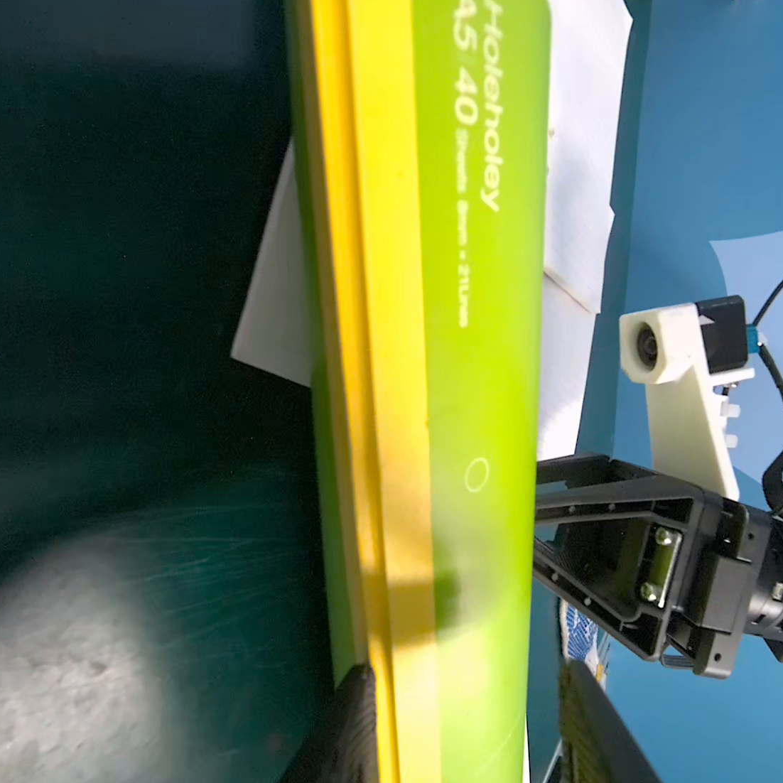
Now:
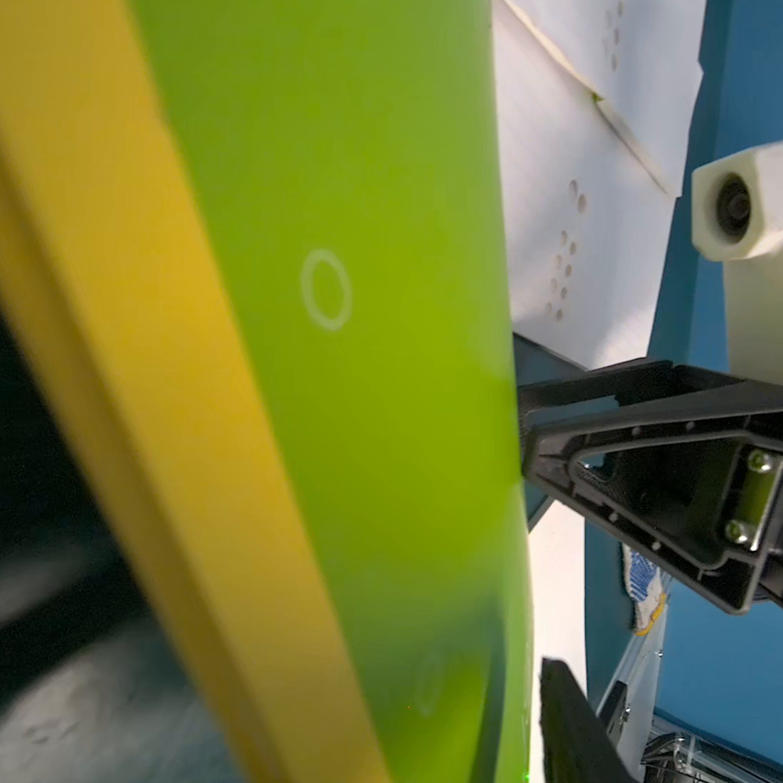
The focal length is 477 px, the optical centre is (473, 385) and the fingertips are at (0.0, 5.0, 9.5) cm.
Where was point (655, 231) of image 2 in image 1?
[580, 341]
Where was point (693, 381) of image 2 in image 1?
[622, 473]
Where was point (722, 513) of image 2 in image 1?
[638, 577]
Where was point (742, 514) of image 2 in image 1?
[652, 578]
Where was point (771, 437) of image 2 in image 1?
[670, 518]
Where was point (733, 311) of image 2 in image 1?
[653, 422]
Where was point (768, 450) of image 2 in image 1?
[668, 527]
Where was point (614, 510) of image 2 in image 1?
[555, 571]
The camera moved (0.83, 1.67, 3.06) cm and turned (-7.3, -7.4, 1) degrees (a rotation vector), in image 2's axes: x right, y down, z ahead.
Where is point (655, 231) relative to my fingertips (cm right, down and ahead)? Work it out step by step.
In image 1: (580, 341)
Lens distortion: small, but non-square pixels can throw off triangulation
Depth by eye ≈ 29.5 cm
Right of the camera ≈ 11.3 cm
Down from the camera ≈ -8.9 cm
From the fingertips = (right, down, depth) − fingertips = (11.3, -8.9, 29.5) − (0.0, 5.0, 9.5) = (11.3, -13.9, 20.0) cm
Between the fingers? no
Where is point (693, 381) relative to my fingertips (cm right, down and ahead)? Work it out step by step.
In image 1: (622, 473)
Lens distortion: small, but non-square pixels can throw off triangulation
Depth by eye ≈ 19.2 cm
Right of the camera = (x − centre x) × depth ÷ focal length = (693 − 473) × 19.2 ÷ 477 = 8.9 cm
Down from the camera = (y − centre y) × depth ÷ focal length = (381 − 385) × 19.2 ÷ 477 = -0.2 cm
From the fingertips = (right, down, depth) − fingertips = (8.9, -0.2, 19.2) − (0.0, 5.0, 9.5) = (8.9, -5.2, 9.7) cm
Between the fingers? no
